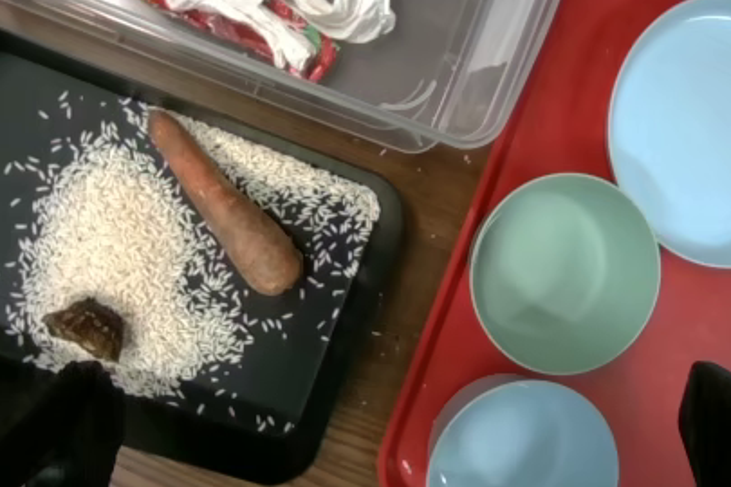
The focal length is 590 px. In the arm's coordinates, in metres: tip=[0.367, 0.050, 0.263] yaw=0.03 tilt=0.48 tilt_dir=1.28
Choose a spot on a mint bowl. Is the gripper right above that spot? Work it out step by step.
Mint bowl: pixel (564, 273)
Going straight down, the gripper lands at: (328, 239)
Error right in the picture ~ 0.154 m
Error up in the picture ~ -0.024 m
Picture right, in the arm's axes = (cos(yaw), sin(yaw)) = (cos(0.03), sin(0.03)) = (1.000, 0.030)
Picture up, in the arm's axes = (-sin(yaw), cos(yaw)) = (-0.030, 1.000)
Move = error right * picture right + error up * picture up = 0.154 * (1.000, 0.030) + (-0.024) * (-0.030, 1.000) = (0.155, -0.019) m
Goal = tip + move = (0.367, 0.050) + (0.155, -0.019) = (0.522, 0.031) m
Length of the move = sqrt(0.155**2 + (-0.019)**2) = 0.156 m
Lined up (within 0.02 m)? 0.156 >= 0.02, so no
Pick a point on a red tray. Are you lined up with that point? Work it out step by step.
Red tray: pixel (582, 40)
Going straight down, the gripper lands at: (328, 239)
Error right in the picture ~ 0.165 m
Error up in the picture ~ 0.130 m
Picture right, in the arm's axes = (cos(yaw), sin(yaw)) = (cos(0.03), sin(0.03)) = (1.000, 0.030)
Picture up, in the arm's axes = (-sin(yaw), cos(yaw)) = (-0.030, 1.000)
Move = error right * picture right + error up * picture up = 0.165 * (1.000, 0.030) + 0.130 * (-0.030, 1.000) = (0.161, 0.135) m
Goal = tip + move = (0.367, 0.050) + (0.161, 0.135) = (0.528, 0.185) m
Length of the move = sqrt(0.161**2 + 0.135**2) = 0.210 m
Lined up (within 0.02 m)? 0.210 >= 0.02, so no
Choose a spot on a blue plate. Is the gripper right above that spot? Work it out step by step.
Blue plate: pixel (726, 121)
Going straight down, the gripper lands at: (328, 239)
Error right in the picture ~ 0.273 m
Error up in the picture ~ 0.080 m
Picture right, in the arm's axes = (cos(yaw), sin(yaw)) = (cos(0.03), sin(0.03)) = (1.000, 0.030)
Picture up, in the arm's axes = (-sin(yaw), cos(yaw)) = (-0.030, 1.000)
Move = error right * picture right + error up * picture up = 0.273 * (1.000, 0.030) + 0.080 * (-0.030, 1.000) = (0.271, 0.088) m
Goal = tip + move = (0.367, 0.050) + (0.271, 0.088) = (0.638, 0.138) m
Length of the move = sqrt(0.271**2 + 0.088**2) = 0.285 m
Lined up (within 0.02 m)? 0.285 >= 0.02, so no
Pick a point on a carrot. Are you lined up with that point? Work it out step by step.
Carrot: pixel (224, 202)
Going straight down, the gripper lands at: (328, 239)
Error right in the picture ~ -0.059 m
Error up in the picture ~ 0.024 m
Picture right, in the arm's axes = (cos(yaw), sin(yaw)) = (cos(0.03), sin(0.03)) = (1.000, 0.030)
Picture up, in the arm's axes = (-sin(yaw), cos(yaw)) = (-0.030, 1.000)
Move = error right * picture right + error up * picture up = -0.059 * (1.000, 0.030) + 0.024 * (-0.030, 1.000) = (-0.060, 0.022) m
Goal = tip + move = (0.367, 0.050) + (-0.060, 0.022) = (0.307, 0.072) m
Length of the move = sqrt((-0.060)**2 + 0.022**2) = 0.064 m
Lined up (within 0.02 m)? 0.064 >= 0.02, so no
